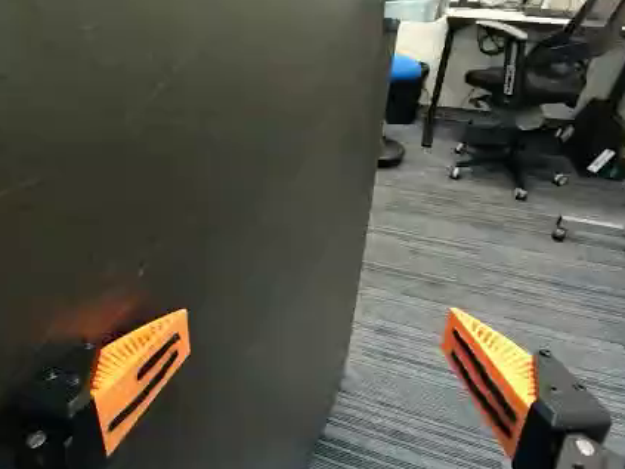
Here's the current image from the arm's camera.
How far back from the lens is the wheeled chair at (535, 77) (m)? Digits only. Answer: 1.702
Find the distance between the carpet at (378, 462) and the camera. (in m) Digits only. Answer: 0.902
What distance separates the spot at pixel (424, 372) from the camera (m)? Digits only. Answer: 1.108
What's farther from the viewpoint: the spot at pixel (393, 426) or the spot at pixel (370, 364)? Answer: spot at pixel (370, 364)
